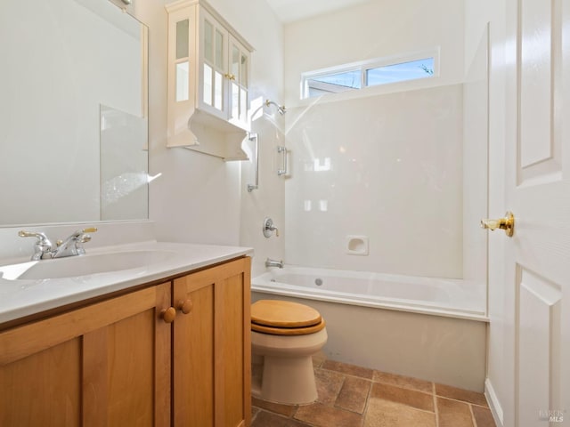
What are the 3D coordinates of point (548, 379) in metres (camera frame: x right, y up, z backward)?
(0.60, -0.38, -0.65)

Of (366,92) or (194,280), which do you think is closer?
(194,280)

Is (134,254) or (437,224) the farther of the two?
(437,224)

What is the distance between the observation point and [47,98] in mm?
1028

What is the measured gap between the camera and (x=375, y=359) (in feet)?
5.88

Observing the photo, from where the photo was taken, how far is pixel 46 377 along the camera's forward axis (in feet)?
1.69

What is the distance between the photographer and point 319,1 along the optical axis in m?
2.58

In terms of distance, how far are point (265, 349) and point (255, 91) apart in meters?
1.96

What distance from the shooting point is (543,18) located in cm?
69

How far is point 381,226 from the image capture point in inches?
102

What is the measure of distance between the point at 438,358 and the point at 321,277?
45.3 inches

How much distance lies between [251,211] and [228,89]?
996 mm

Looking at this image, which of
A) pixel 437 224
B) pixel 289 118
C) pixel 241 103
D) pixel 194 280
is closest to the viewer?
pixel 194 280

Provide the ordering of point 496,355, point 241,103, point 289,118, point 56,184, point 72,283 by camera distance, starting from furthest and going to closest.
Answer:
point 289,118 > point 241,103 > point 496,355 > point 56,184 > point 72,283

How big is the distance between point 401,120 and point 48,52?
7.92 ft

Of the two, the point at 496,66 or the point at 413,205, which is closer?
the point at 496,66

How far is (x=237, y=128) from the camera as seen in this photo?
5.85 feet

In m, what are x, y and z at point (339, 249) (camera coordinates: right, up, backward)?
(0.53, -0.35, -2.74)

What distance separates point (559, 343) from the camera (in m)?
0.60

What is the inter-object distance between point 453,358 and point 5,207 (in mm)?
2180

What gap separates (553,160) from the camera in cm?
65

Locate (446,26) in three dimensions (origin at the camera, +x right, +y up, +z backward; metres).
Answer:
(1.36, 1.57, -2.37)

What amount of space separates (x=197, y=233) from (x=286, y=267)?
4.24ft
